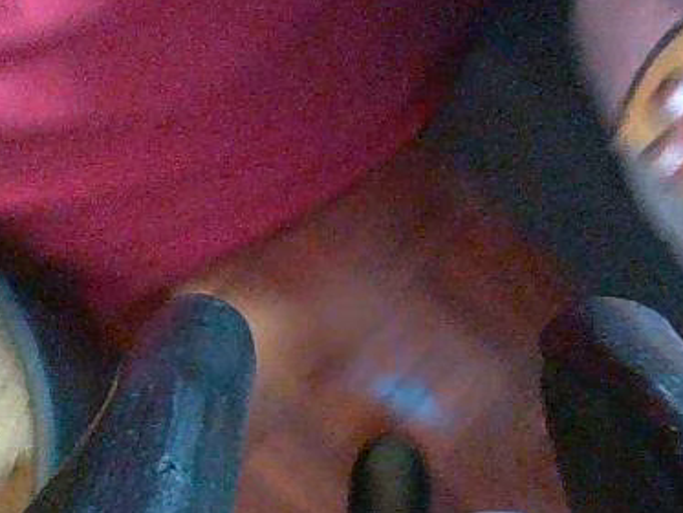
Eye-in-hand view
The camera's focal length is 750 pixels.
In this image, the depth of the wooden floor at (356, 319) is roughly 25.8 in.
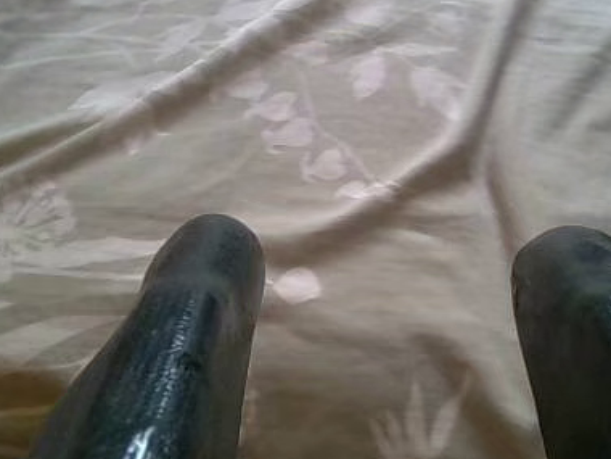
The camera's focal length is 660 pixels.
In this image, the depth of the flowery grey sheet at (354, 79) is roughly 15.1 in.
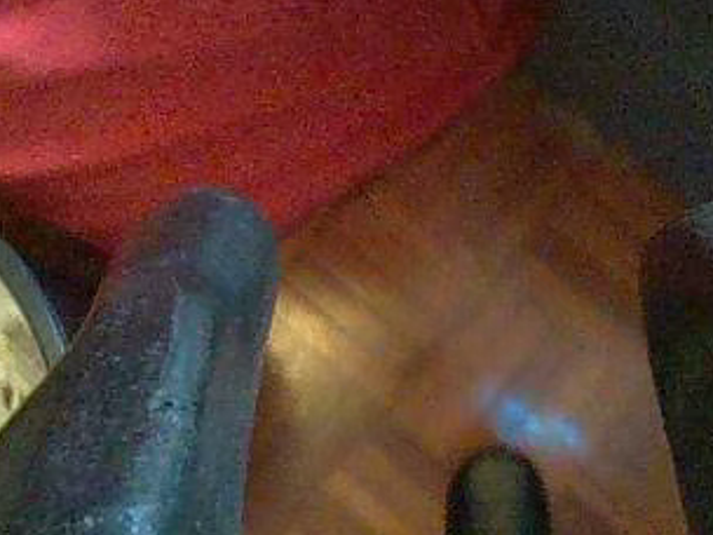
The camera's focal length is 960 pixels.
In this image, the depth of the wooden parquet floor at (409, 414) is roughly 26.4 in.
